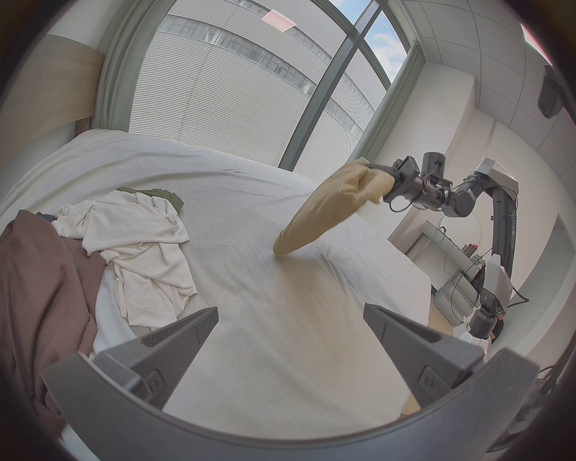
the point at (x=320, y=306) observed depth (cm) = 30.1
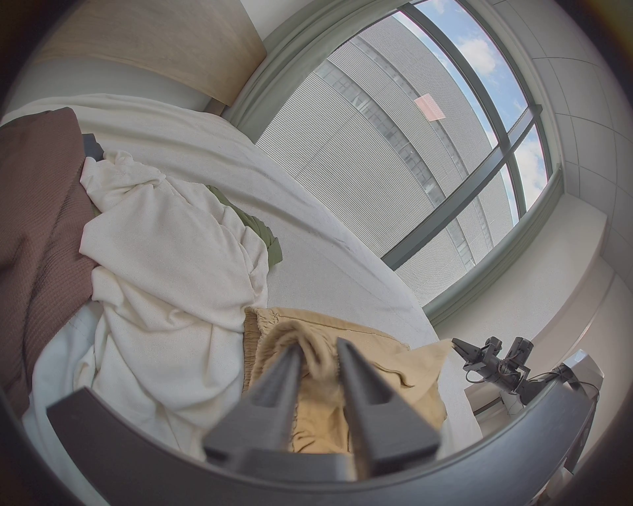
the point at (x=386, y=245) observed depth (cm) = 135.5
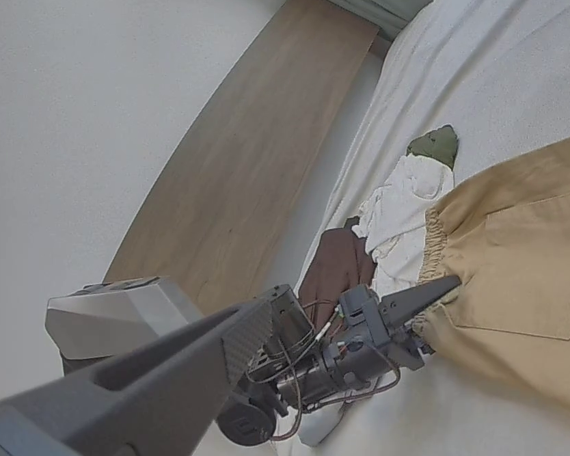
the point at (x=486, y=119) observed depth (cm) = 43.3
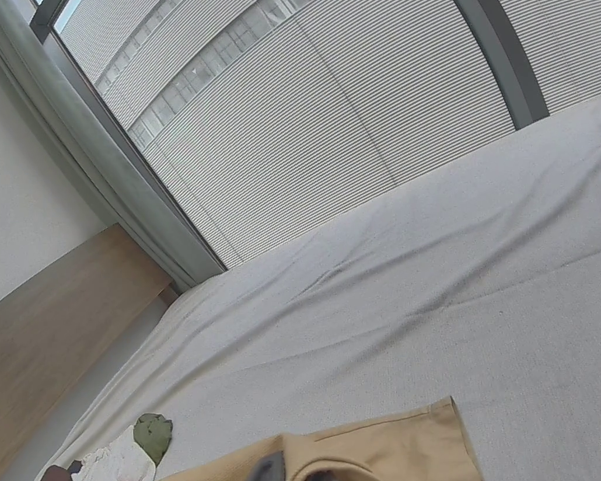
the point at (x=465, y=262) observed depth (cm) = 40.7
